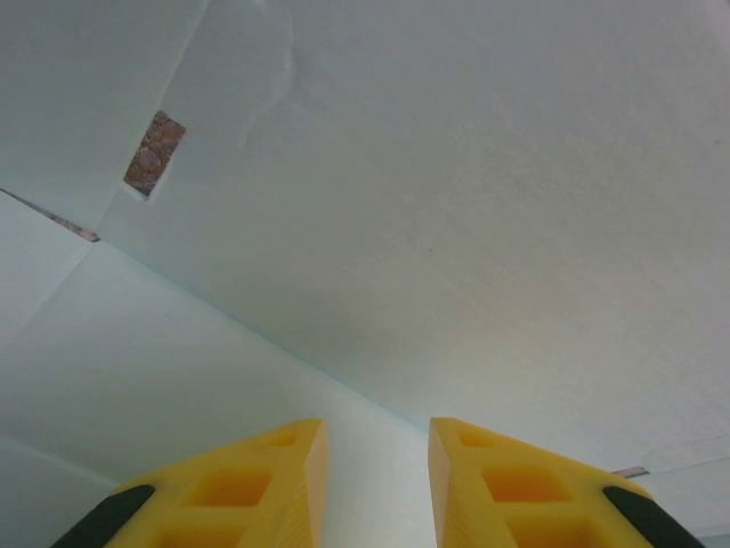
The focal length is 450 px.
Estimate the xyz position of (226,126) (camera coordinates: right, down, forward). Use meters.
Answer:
(-0.023, -0.024, 0.072)

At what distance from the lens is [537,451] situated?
0.07 metres

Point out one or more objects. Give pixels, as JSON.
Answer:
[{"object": "paper box", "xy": [456, 206]}]

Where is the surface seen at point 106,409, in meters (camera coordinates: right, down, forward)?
(-0.047, 0.024, 0.079)

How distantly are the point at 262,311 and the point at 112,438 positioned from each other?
0.04m

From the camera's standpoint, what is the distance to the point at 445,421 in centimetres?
8.5

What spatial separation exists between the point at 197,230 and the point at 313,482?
0.05 metres

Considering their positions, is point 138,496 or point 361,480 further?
point 361,480

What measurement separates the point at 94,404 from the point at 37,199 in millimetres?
39

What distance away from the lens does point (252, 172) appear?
77 millimetres

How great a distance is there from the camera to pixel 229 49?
6.6 centimetres

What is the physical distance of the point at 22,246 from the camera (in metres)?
0.08

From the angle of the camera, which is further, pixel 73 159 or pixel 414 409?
pixel 414 409

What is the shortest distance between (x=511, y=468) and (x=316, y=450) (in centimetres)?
3.3

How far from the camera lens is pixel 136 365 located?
0.274 ft

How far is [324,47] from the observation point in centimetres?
6.5

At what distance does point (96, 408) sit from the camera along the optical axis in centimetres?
7.8

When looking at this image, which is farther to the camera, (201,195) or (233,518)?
(201,195)
